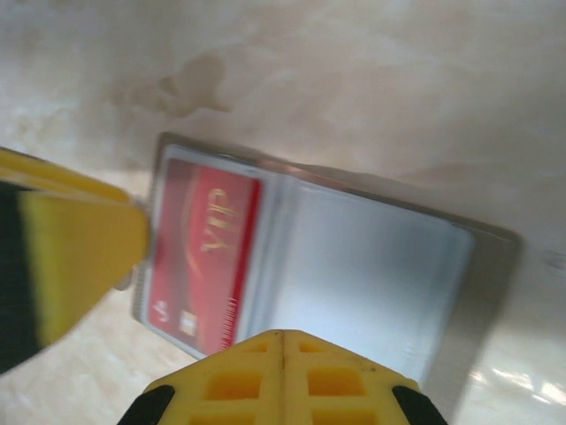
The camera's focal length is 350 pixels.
By how much does the camera's distance to pixel [212, 37] exceed its distance to pixel [447, 412]? Report lengths in cm. Roughly is fine.
Answer: 3 centimetres
Check: pixel [328, 86] nearer than 20 centimetres to camera?
(1) No
(2) Yes
Answer: (2) Yes
Pixel [328, 86] from pixel [374, 254], distance?
(1) 7 centimetres
(2) 12 centimetres
(3) 23 centimetres
Answer: (1) 7 centimetres
Give me the direct distance from pixel [447, 412] to pixel [59, 115].
(1) 25 centimetres
(2) 13 centimetres
Answer: (1) 25 centimetres
I'm wondering how far pixel [343, 86] is from pixel [34, 180].
(1) 5 centimetres
(2) 10 centimetres
Answer: (2) 10 centimetres
I'd like to know which is nearer the camera: pixel [34, 180] or pixel [59, 115].
(1) pixel [34, 180]
(2) pixel [59, 115]
Answer: (1) pixel [34, 180]
